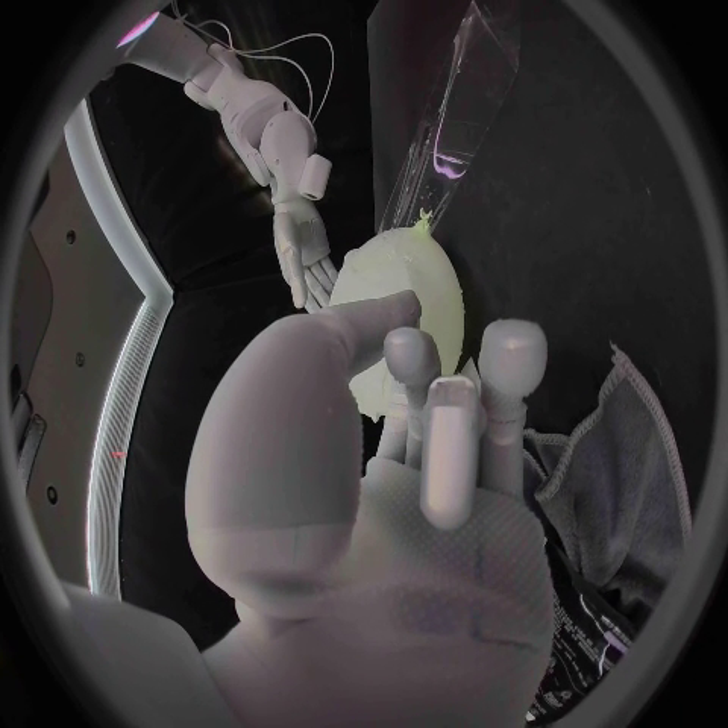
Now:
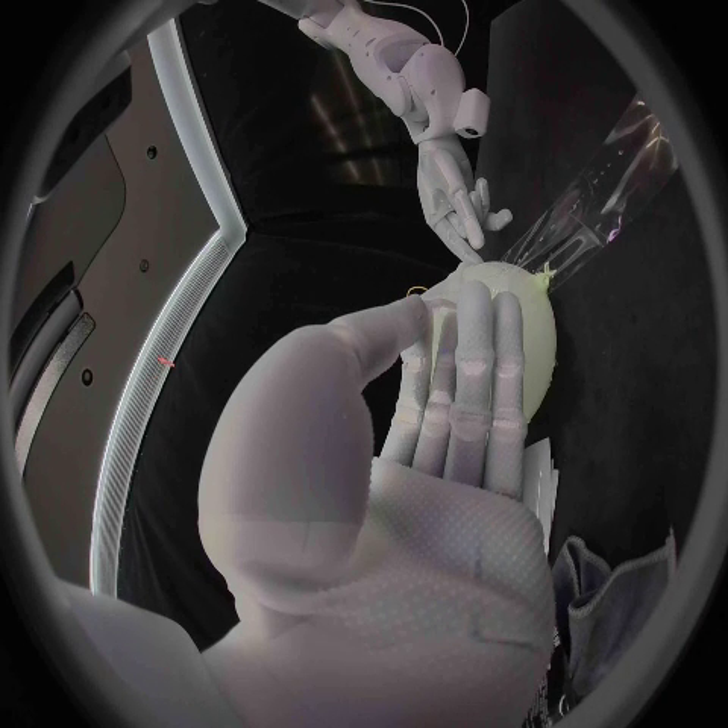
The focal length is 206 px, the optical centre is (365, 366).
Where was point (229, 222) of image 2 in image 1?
[154, 288]
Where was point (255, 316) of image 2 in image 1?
[197, 375]
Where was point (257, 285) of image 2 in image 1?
[192, 344]
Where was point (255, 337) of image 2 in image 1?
[201, 396]
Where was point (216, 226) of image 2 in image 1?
[141, 297]
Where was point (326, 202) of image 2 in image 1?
[244, 240]
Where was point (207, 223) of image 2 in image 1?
[132, 297]
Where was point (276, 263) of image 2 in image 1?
[207, 315]
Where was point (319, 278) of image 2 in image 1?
[250, 316]
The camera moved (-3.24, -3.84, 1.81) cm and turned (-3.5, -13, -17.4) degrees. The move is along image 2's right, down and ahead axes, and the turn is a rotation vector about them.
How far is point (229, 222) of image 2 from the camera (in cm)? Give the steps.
In image 1: (154, 288)
Lens distortion: too large to triangulate
Depth by eye ~ 129.5 cm
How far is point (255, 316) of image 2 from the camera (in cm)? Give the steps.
In image 1: (197, 375)
Lens distortion: too large to triangulate
Depth by eye ~ 112.4 cm
